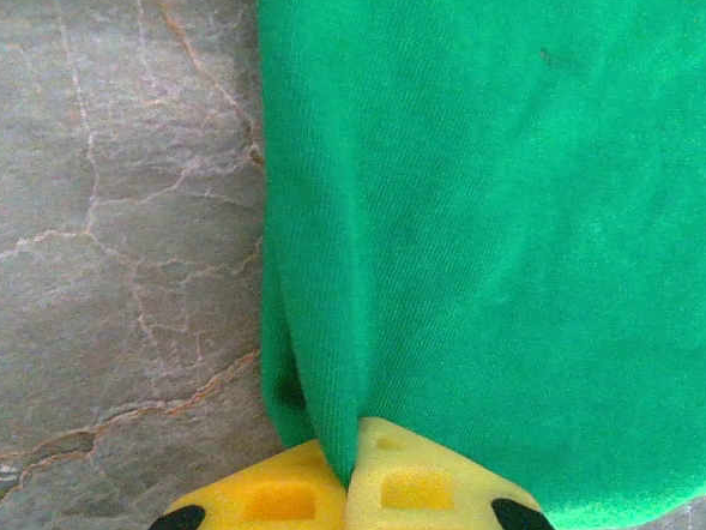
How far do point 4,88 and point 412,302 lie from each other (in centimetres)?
7.8

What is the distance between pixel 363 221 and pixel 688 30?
93 millimetres

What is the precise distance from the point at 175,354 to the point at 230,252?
0.021 m

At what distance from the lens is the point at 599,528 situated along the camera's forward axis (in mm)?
119

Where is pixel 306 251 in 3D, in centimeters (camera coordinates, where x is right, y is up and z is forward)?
(-0.8, 0.2, 8.2)

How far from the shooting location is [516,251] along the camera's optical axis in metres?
0.103

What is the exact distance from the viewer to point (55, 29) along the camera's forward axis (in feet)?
0.236

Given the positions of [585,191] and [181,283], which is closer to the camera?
[181,283]

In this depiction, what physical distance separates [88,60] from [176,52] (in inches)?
0.54

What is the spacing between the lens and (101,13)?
74 mm

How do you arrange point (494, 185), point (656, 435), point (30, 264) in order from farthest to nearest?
point (656, 435), point (494, 185), point (30, 264)

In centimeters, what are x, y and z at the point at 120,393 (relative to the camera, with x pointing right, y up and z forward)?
(-4.2, -2.3, 8.3)

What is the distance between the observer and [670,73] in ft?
0.373

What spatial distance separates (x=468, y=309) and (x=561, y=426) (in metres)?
0.041

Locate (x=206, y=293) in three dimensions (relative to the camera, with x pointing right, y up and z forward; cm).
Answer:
(-2.7, -0.5, 8.6)

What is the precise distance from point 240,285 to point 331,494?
0.132ft

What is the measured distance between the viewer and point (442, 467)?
7.3cm

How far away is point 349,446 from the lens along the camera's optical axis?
0.078 m

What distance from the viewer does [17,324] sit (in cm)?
7.6

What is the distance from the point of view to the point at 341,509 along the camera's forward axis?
0.207 feet

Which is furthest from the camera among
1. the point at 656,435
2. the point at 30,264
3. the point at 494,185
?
the point at 656,435

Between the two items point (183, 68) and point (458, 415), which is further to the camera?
point (458, 415)
